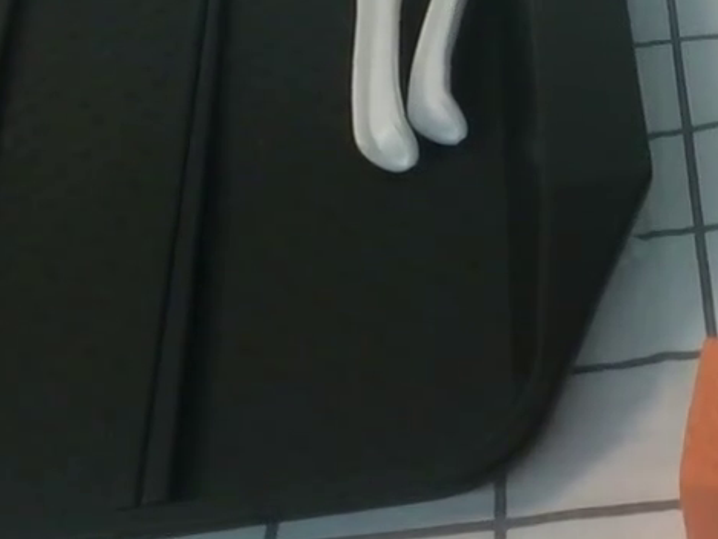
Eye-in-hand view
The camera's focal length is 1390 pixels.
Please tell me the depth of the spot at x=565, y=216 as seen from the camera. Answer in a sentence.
The distance from the camera to the spot at x=565, y=216 is 33.9 centimeters.

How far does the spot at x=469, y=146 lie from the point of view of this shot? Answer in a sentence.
The z-distance from the camera to the spot at x=469, y=146 is 40.4 centimeters.

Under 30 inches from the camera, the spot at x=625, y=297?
Yes

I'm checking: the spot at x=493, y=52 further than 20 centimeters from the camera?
Yes

